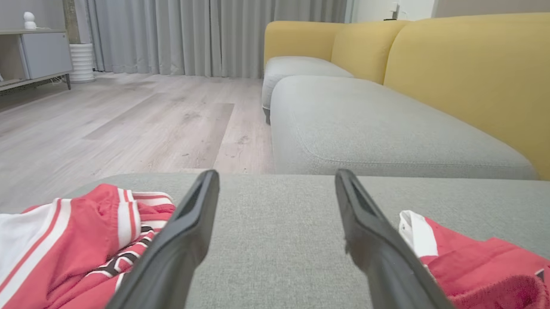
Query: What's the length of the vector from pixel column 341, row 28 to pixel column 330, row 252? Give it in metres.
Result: 2.68 metres
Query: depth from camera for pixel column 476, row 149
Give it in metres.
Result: 0.65 metres
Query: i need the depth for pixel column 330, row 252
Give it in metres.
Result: 0.27 metres
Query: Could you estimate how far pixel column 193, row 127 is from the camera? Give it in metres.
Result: 1.77 metres
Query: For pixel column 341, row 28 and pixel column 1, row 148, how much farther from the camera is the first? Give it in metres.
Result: 1.23 metres
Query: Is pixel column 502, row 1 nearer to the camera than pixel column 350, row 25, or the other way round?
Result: Pixel column 502, row 1
